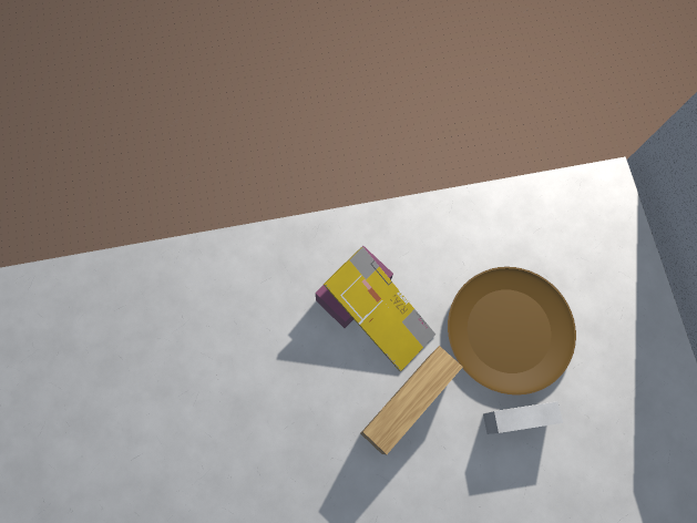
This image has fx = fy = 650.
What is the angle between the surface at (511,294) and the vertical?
87 degrees.
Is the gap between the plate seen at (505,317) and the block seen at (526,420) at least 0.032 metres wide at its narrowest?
No.
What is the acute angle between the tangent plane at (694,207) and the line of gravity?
0 degrees.
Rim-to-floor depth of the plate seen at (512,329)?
0.016 metres.
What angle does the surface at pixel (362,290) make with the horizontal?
28 degrees.
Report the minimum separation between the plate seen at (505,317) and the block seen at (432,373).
0.014 metres.
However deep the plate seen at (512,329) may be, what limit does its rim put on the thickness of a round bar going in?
0.197 metres.
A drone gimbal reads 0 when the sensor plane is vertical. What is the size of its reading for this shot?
74 degrees.
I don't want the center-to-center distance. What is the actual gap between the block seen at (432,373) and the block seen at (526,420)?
0.075 metres.
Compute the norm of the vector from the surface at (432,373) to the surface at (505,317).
0.186 metres.
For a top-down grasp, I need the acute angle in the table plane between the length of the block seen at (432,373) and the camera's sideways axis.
47 degrees.
